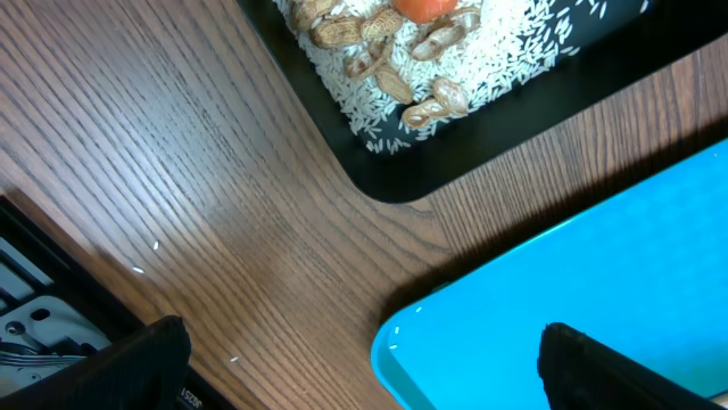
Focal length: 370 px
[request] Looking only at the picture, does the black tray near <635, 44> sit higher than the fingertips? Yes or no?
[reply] yes
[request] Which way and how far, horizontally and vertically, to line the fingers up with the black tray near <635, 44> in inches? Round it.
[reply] 5 inches to the right, 3 inches up
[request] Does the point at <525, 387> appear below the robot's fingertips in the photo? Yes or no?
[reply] yes
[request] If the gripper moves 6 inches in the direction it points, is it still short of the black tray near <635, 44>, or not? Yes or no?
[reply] no
